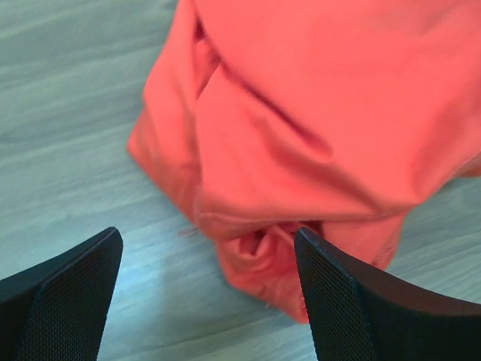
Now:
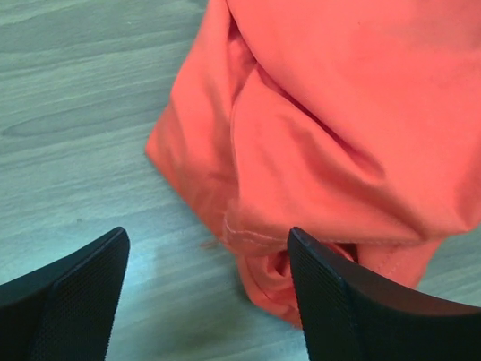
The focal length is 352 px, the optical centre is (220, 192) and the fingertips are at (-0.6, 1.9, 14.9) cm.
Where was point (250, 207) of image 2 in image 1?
[213, 191]
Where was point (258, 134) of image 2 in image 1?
[220, 125]
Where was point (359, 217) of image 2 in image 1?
[316, 195]
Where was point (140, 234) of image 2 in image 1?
[125, 226]
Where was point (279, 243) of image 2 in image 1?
[245, 224]
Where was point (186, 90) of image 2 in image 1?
[157, 89]
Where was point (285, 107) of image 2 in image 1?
[244, 99]
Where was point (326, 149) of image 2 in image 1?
[280, 134]
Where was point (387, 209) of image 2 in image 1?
[341, 186]
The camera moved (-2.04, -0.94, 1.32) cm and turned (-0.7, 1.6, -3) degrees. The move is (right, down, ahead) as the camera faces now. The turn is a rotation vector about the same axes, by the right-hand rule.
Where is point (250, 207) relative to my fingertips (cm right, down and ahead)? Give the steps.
Same point in image 1: (213, 191)
Lens distortion: small
Corrected for the turn = (213, 191) rotated by (0.7, -1.6, 3) degrees = (203, 186)
Shift in x = 203 − 250 = -47 px
Pixels from centre = 203 − 220 = -17 px
Depth = (focal length × move right − pixels from centre × move ahead) / shift = (352 × (-2.04) − (-17) × 1.32) / (-47) = (-718.08 − (-22.44)) / (-47) = -695.64 / (-47) = 14.8 cm
Right of the camera = (x − centre x) × depth / focal length = (250 − 220) × 14.8 / 352 = 1.3 cm
Down from the camera = (y − centre y) × depth / focal length = (207 − 192) × 14.8 / 352 = 0.6 cm
Offset = (right, down, depth) − fingertips = (1.3, 0.6, 14.8) − (-0.6, 1.9, 14.9) = (1.9, -1.3, -0.1) cm
Is that point where the fingertips would close? maybe
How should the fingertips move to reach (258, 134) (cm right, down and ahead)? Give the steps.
Same point in image 1: (220, 125)
Lens distortion: small
Corrected for the turn = (220, 125) rotated by (0.7, -1.6, 3) degrees = (214, 120)
Shift in x = 214 − 258 = -44 px
Pixels from centre = 214 − 220 = -6 px
Depth = (focal length × move right − pixels from centre × move ahead) / shift = (352 × (-2.04) − (-6) × 1.32) / (-44) = (-718.08 − (-7.92)) / (-44) = -710.16 / (-44) = 16.1 cm
Right of the camera = (x − centre x) × depth / focal length = (258 − 220) × 16.1 / 352 = 1.7 cm
Down from the camera = (y − centre y) × depth / focal length = (134 − 192) × 16.1 / 352 = -2.7 cm
Offset = (right, down, depth) − fingertips = (1.7, -2.7, 16.1) − (-0.6, 1.9, 14.9) = (2.3, -4.6, 1.2) cm
Is that point where the fingertips would close? no
